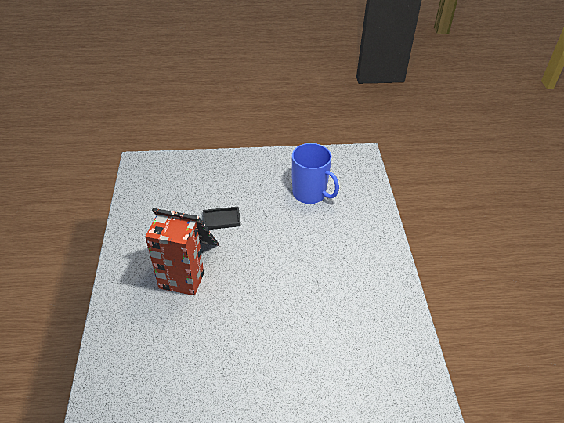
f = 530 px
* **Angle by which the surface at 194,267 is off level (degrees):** 90
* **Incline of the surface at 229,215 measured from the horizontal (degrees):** 0
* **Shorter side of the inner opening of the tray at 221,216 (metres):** 0.048
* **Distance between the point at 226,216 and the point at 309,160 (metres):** 0.255
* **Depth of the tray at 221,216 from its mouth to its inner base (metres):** 0.008
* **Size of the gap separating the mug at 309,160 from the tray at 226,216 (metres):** 0.146
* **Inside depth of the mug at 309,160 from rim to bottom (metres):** 0.118
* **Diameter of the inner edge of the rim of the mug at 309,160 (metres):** 0.090
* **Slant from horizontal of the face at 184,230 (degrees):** 0
